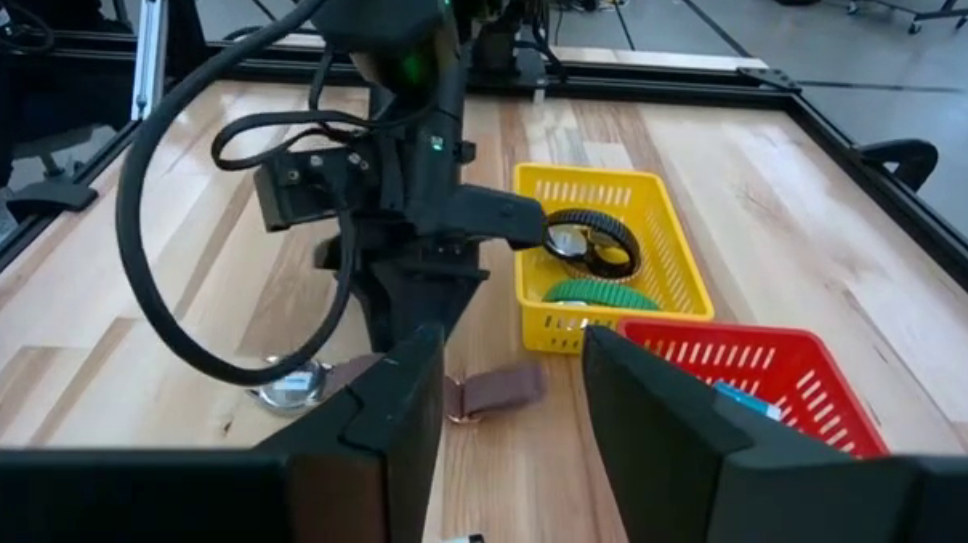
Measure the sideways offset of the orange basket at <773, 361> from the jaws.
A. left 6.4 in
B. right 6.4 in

B

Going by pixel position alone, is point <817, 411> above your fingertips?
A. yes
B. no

B

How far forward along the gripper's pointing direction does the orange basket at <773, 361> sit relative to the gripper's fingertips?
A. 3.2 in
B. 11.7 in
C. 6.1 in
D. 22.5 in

C

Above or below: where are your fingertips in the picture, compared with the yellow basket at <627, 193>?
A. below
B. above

A

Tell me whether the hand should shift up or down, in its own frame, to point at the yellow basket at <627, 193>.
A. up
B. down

B

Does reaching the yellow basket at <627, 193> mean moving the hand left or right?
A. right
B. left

A

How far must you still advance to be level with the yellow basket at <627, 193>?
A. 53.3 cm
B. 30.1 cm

B

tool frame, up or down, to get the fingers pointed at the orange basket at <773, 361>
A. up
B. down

B

